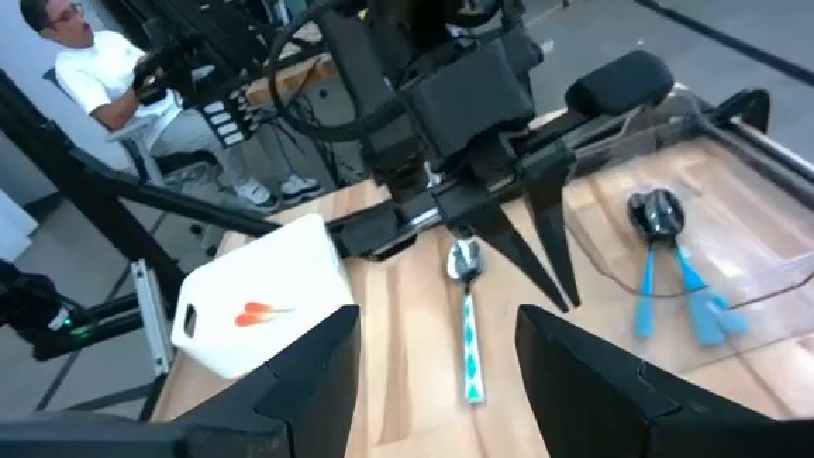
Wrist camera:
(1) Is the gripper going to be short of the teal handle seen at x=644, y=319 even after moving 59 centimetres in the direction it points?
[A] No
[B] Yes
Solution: A
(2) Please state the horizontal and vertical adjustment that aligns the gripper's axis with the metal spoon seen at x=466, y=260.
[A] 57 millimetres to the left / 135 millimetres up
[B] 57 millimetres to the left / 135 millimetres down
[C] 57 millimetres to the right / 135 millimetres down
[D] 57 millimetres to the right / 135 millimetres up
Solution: C
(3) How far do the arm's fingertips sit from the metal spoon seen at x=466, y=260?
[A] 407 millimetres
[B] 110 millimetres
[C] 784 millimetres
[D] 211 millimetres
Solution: A
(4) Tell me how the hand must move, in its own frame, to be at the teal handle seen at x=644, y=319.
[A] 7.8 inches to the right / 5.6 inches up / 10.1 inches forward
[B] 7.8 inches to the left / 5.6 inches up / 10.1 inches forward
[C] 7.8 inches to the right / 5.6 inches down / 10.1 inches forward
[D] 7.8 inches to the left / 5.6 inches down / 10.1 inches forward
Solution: C
